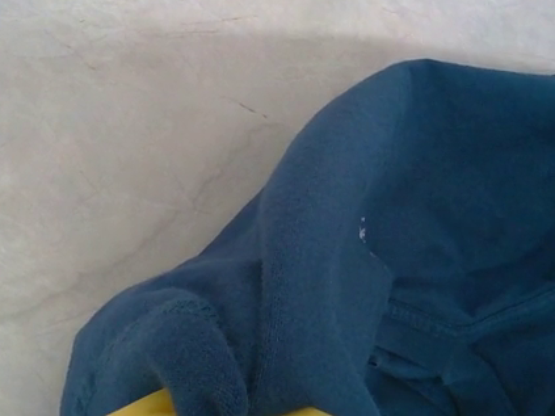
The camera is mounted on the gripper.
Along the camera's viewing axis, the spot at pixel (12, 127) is 0.26 metres out.
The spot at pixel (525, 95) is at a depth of 0.28 metres.
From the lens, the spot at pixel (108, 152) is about 0.27 metres away.
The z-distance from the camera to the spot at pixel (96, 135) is 0.27 metres.
